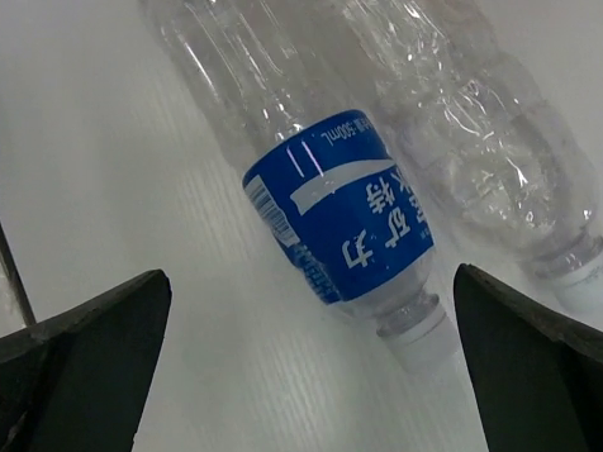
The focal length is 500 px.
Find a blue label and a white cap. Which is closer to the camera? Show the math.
Blue label: pixel (335, 200), depth ≈ 19.3 cm
White cap: pixel (597, 282), depth ≈ 21.7 cm
Depths: 19.3 < 21.7
Closer: blue label
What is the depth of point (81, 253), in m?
0.268
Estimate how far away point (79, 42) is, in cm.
26.6
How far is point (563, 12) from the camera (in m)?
0.241
